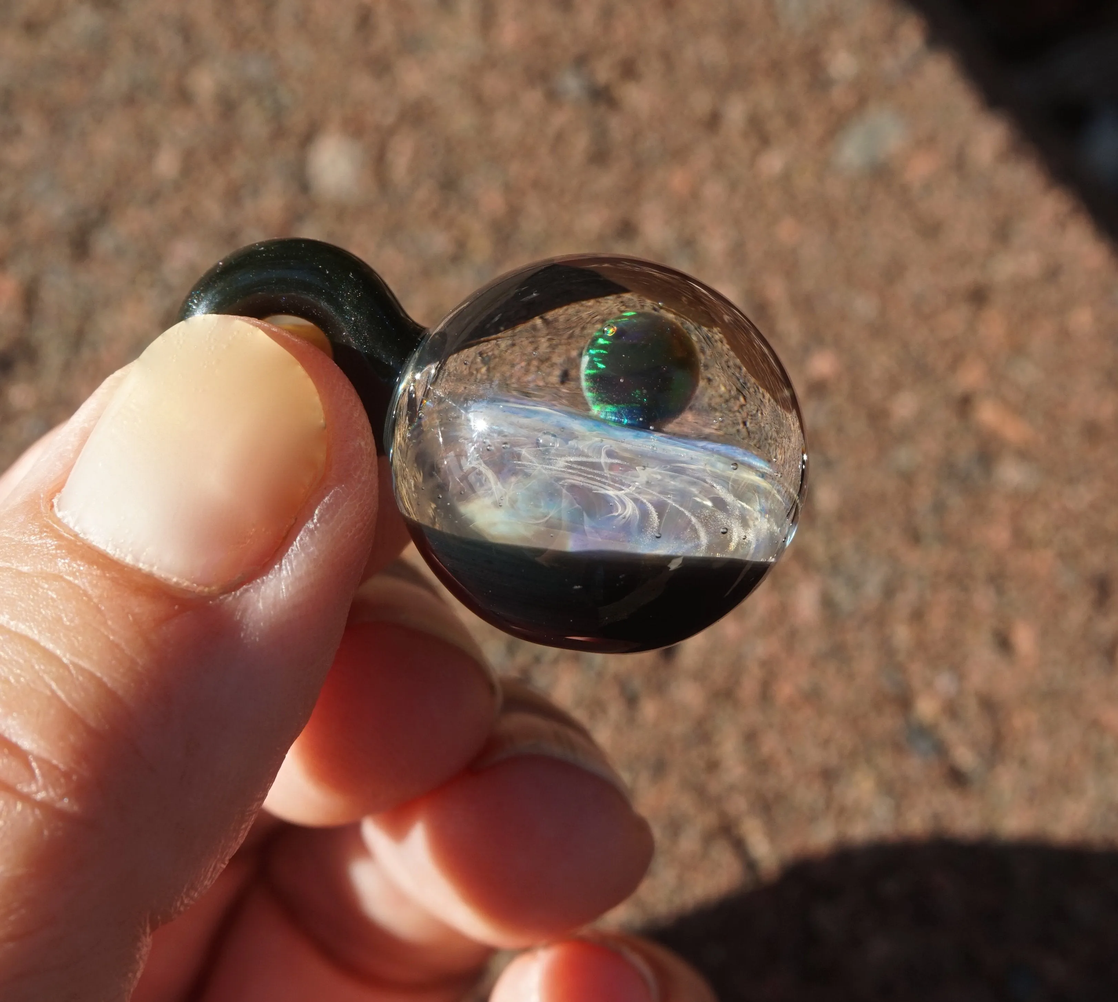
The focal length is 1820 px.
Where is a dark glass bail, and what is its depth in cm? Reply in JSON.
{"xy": [320, 303], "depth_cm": 11.5}
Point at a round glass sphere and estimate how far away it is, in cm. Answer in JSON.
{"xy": [599, 453], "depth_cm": 10.5}
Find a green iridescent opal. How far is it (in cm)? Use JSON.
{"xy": [639, 370], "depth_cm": 10.6}
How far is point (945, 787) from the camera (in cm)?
16.5
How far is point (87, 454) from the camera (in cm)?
10.8
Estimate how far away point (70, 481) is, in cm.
10.8
